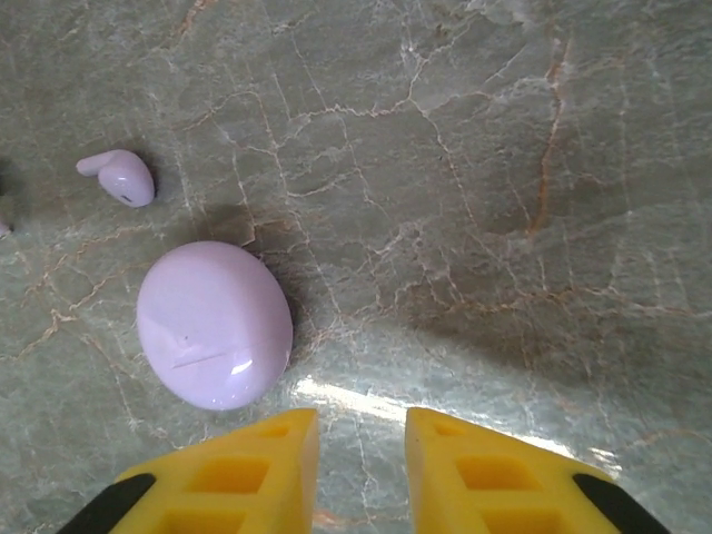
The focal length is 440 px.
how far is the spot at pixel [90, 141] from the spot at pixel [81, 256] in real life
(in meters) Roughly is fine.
It's about 0.04m.
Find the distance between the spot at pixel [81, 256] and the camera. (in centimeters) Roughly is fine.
That's 16cm.
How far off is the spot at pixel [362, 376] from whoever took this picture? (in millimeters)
Estimated at 125mm.
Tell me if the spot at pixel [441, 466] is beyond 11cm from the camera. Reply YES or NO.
NO
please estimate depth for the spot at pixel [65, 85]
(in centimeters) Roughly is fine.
15cm from the camera.
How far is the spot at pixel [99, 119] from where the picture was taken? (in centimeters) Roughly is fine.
Its depth is about 14cm.
